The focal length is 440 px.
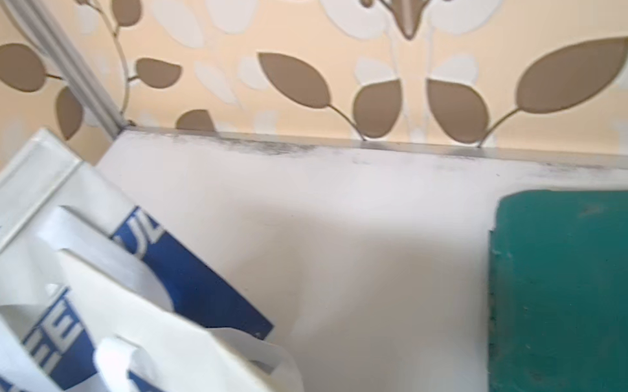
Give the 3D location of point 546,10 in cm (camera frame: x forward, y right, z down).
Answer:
(46.1, 22.5, -16.4)

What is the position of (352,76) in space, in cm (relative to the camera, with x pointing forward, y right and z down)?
(58.1, 4.8, -13.7)

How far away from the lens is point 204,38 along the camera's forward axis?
63.7 centimetres

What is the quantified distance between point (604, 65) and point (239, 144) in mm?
477

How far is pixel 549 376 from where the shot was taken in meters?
0.321

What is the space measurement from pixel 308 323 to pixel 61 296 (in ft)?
0.802

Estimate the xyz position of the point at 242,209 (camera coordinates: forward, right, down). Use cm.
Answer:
(61.2, -10.0, 2.0)

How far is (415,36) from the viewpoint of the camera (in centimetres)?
51.9

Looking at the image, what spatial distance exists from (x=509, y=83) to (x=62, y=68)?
71.7 centimetres

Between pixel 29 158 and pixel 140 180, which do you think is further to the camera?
pixel 140 180

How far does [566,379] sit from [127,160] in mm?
716

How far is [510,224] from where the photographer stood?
0.416 meters

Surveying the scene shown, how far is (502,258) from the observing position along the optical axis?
0.395 metres

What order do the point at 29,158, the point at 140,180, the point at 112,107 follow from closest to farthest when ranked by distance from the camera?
the point at 29,158, the point at 140,180, the point at 112,107

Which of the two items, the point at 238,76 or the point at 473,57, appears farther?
the point at 238,76

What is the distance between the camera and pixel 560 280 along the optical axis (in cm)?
36.8

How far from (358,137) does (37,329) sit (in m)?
0.464

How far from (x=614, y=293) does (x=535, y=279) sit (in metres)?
0.056

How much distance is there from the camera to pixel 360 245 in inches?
20.30

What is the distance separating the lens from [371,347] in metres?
0.430

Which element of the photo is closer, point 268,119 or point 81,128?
point 268,119

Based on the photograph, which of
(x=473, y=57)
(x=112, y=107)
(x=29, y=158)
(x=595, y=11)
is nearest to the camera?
(x=29, y=158)

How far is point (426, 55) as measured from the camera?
0.529 meters
